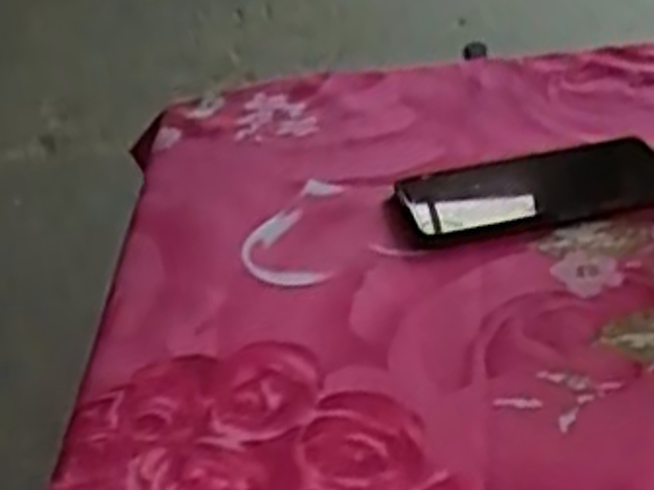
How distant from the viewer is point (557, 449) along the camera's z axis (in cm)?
48.7

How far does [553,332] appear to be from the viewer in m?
0.56

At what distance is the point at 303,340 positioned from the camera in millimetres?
581

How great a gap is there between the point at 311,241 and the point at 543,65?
256 mm

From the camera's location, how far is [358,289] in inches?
23.59

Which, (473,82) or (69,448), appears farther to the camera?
(473,82)

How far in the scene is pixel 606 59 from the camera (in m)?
0.79

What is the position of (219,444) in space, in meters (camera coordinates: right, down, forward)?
(-0.049, 0.091, 0.519)

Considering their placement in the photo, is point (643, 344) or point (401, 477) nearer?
point (401, 477)

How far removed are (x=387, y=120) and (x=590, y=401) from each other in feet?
1.02

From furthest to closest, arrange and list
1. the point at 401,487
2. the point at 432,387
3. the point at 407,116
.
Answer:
1. the point at 407,116
2. the point at 432,387
3. the point at 401,487

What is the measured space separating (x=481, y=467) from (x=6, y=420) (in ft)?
3.51

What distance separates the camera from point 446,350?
0.55 m

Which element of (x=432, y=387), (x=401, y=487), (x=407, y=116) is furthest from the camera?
(x=407, y=116)

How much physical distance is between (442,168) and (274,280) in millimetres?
134

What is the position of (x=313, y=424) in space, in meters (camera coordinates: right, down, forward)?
(-0.006, 0.083, 0.523)

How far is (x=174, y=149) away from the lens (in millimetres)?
760

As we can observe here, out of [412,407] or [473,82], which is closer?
[412,407]

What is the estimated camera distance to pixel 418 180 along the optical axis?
0.68 m

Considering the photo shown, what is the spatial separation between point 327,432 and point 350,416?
0.56 inches

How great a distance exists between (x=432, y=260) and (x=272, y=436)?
149 millimetres

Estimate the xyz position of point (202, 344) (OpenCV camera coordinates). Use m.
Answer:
(-0.065, 0.052, 0.587)

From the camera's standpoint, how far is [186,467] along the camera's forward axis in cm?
50.8
